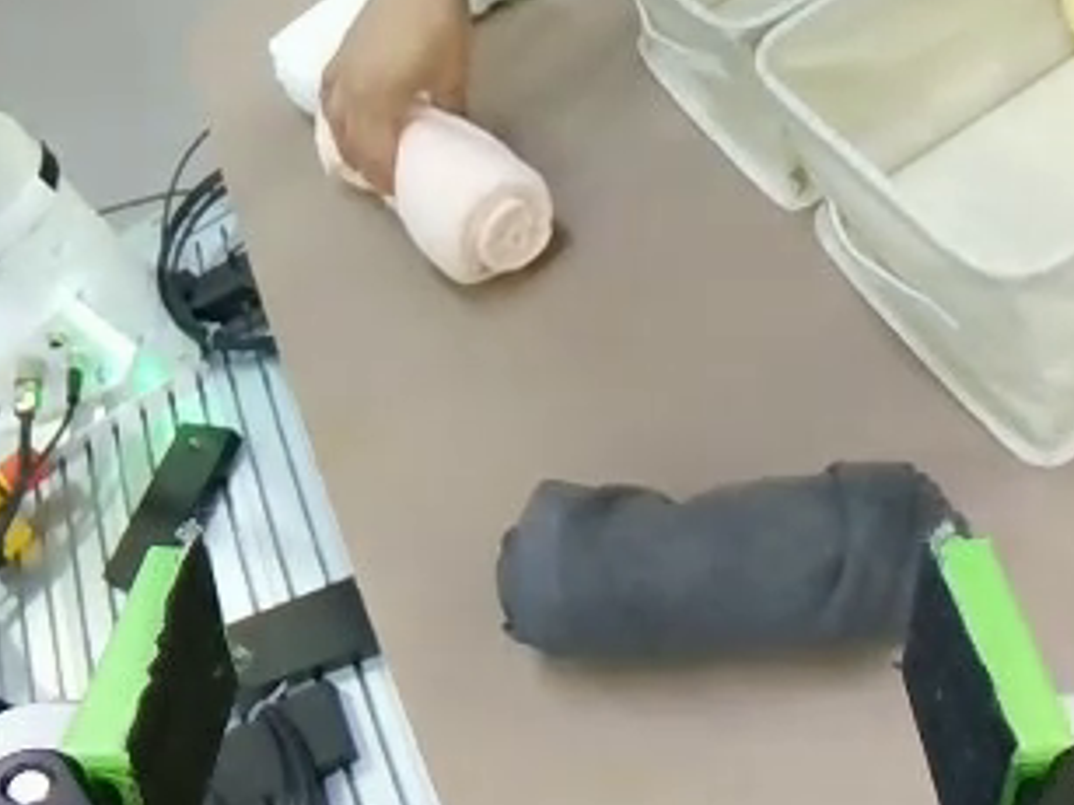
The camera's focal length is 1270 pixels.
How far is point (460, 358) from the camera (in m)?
0.762
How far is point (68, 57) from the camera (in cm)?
328.7
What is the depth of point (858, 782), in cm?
50.4
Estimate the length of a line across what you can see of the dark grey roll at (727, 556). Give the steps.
Actual size ≈ 7.5 cm
Edges: (723, 489), (735, 657)
Size in the image = √((735 − 723)² + (657 − 489)²) = 168 px
